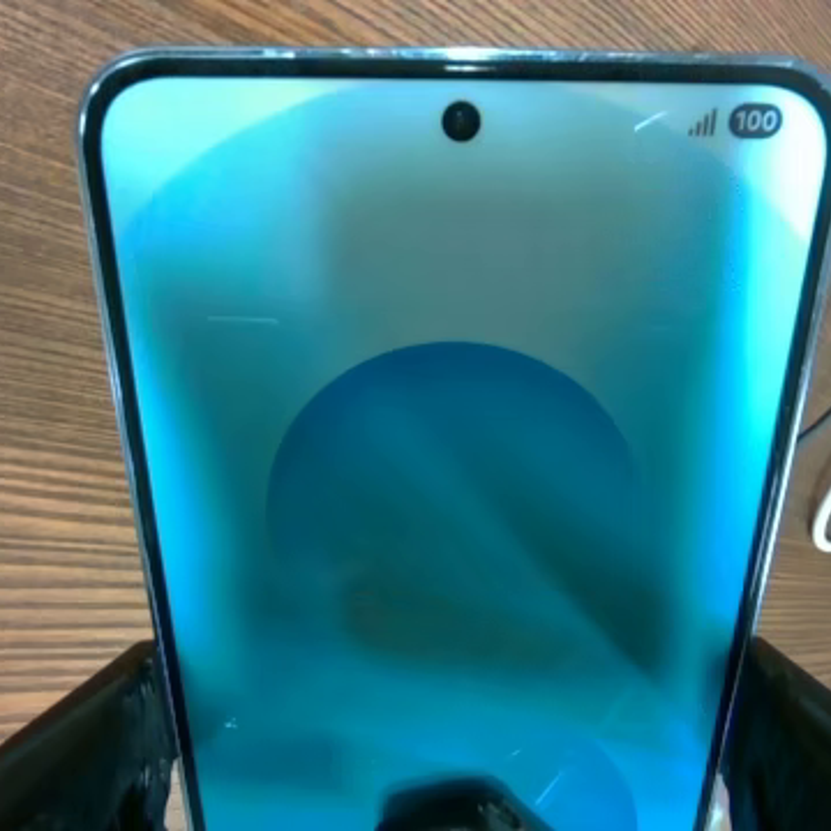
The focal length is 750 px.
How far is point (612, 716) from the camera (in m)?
0.088
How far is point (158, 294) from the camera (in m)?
0.071
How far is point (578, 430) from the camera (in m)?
0.077
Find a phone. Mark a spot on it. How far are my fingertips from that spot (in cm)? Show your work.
Where the fingertips would meet: at (442, 682), depth ≈ 9.5 cm
Phone: at (460, 255), depth ≈ 7.1 cm
Forward = object depth − fingertip depth = 7.1 − 9.5 = -2.4 cm
Right of the fingertips ≈ 0.2 cm
Down from the fingertips ≈ -4.9 cm
Total distance = √(forward² + right² + down²) = √((-2.4)² + 0.2² + (-4.9)²) = 5.5 cm
